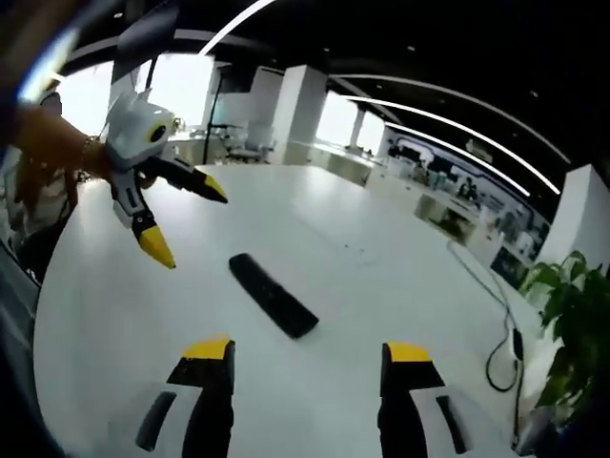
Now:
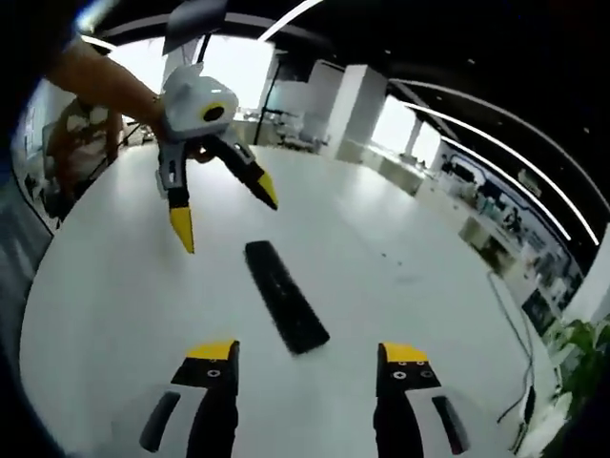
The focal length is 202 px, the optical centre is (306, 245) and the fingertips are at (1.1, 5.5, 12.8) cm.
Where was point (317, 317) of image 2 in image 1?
[305, 307]
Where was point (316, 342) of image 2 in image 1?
[307, 326]
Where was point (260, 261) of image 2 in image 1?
[245, 271]
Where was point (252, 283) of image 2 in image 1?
[240, 289]
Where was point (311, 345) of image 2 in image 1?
[303, 329]
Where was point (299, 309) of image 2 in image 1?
[288, 304]
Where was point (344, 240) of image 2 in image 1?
[309, 239]
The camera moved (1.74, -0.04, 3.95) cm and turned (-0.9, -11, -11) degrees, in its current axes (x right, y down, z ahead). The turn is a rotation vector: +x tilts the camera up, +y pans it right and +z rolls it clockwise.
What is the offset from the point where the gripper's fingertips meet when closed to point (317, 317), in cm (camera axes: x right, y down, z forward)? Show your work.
Same point in image 1: (305, 307)
Lens distortion: too large to triangulate
Estimated depth ≈ 20.0 cm
Right of the camera ≈ 1.2 cm
Down from the camera ≈ 7.5 cm
From the fingertips = (right, down, depth) − fingertips = (1.2, 7.5, 20.0) − (1.1, 5.5, 12.8) = (0.1, 2.0, 7.2) cm
Would closing now pinch that exact spot? no
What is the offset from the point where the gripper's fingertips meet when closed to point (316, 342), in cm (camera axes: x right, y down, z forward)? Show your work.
Same point in image 1: (307, 326)
Lens distortion: too large to triangulate
Estimated depth ≈ 17.6 cm
Right of the camera ≈ 1.0 cm
Down from the camera ≈ 9.1 cm
From the fingertips = (right, down, depth) − fingertips = (1.0, 9.1, 17.6) − (1.1, 5.5, 12.8) = (-0.1, 3.6, 4.8) cm
Would closing now pinch that exact spot? no
